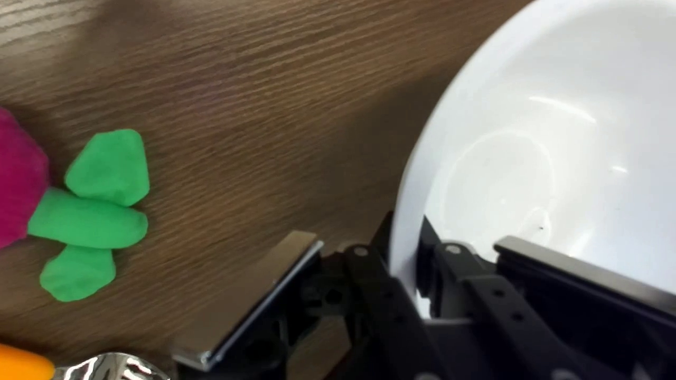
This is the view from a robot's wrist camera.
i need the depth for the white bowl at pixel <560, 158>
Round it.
Somewhere near 0.23 meters.
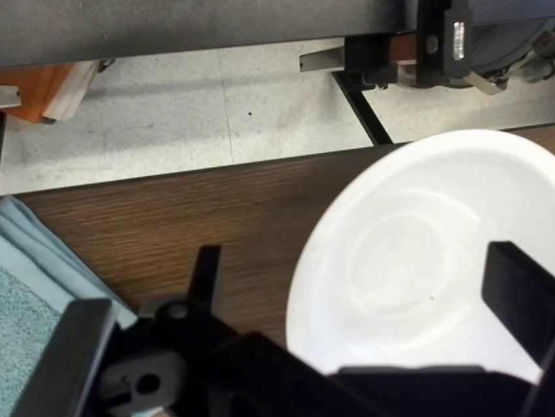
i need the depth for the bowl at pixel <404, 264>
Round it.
Somewhere near 0.35 meters.
